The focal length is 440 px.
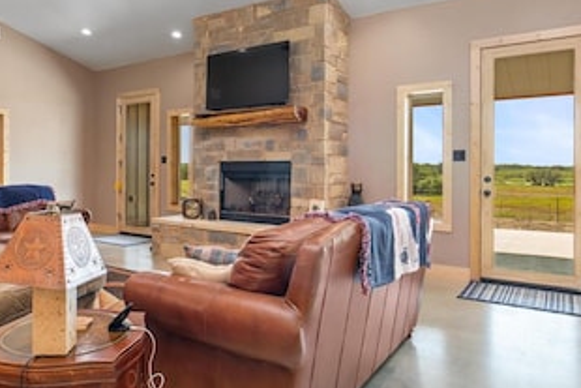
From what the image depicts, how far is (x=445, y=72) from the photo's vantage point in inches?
197

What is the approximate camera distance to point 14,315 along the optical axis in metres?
1.84

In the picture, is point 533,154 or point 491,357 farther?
point 533,154

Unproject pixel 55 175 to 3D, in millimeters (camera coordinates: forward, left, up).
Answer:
(6988, 4107, 336)

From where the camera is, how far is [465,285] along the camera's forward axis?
15.8ft

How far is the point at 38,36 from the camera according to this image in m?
6.43

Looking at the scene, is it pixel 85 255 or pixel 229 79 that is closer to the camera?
pixel 85 255

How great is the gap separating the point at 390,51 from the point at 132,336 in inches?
185

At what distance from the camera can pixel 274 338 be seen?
1574mm

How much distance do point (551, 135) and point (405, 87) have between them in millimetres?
1456

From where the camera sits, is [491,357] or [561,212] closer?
[491,357]

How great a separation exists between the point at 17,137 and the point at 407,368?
21.2 feet

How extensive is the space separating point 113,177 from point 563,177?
6431mm

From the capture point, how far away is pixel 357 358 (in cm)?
227

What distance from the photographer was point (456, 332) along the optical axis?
3482mm

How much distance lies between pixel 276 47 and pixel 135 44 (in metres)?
2.73

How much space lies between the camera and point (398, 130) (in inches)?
205

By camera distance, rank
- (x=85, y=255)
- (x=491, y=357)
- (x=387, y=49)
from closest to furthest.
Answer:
(x=85, y=255) < (x=491, y=357) < (x=387, y=49)

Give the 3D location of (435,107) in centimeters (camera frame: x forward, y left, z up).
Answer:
(519, -153, 99)

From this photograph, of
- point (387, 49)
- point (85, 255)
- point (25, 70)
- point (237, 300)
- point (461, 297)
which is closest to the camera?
point (85, 255)

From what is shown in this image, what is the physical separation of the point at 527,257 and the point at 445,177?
126 cm

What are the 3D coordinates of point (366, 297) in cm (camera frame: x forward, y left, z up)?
(221, -33, -48)

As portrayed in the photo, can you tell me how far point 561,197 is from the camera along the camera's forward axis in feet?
15.7
